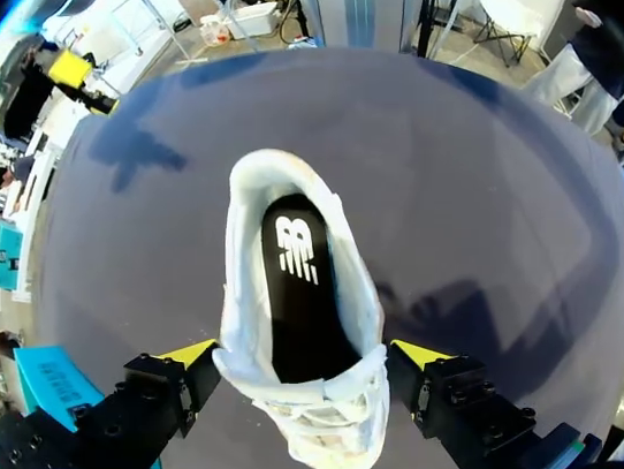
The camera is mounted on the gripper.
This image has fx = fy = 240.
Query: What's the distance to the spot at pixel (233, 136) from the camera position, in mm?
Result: It's about 291 millimetres away.
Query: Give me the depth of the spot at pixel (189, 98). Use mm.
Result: I'd estimate 333 millimetres.
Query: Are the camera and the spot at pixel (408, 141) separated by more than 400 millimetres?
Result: no
